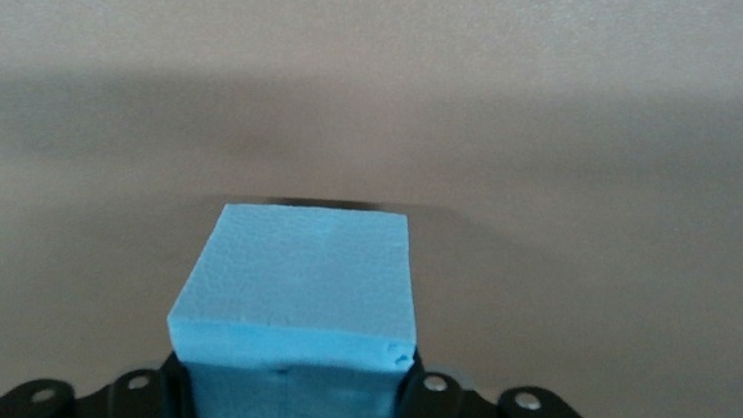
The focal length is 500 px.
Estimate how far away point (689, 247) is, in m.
0.17
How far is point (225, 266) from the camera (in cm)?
13.8
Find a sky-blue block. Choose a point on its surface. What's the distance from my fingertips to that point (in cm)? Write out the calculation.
Where the fingertips would meet: at (302, 358), depth ≈ 16.4 cm
Sky-blue block: at (292, 321), depth ≈ 12.2 cm
Ahead = object depth − fingertip depth = 12.2 − 16.4 = -4.2 cm
Right of the fingertips ≈ 0.0 cm
Down from the fingertips ≈ -2.5 cm
Straight-line distance = √(ahead² + right² + down²) = √((-4.2)² + 0.0² + (-2.5)²) = 4.9 cm
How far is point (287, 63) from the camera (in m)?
0.16
